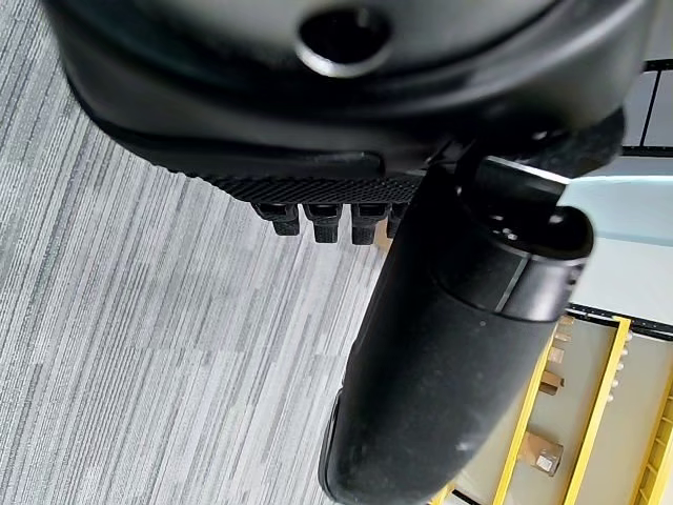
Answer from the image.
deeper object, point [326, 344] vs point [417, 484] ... point [326, 344]
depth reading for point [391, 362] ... 6.8 centimetres
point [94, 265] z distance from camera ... 54.3 centimetres
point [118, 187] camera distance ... 53.9 centimetres
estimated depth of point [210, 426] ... 84.4 centimetres
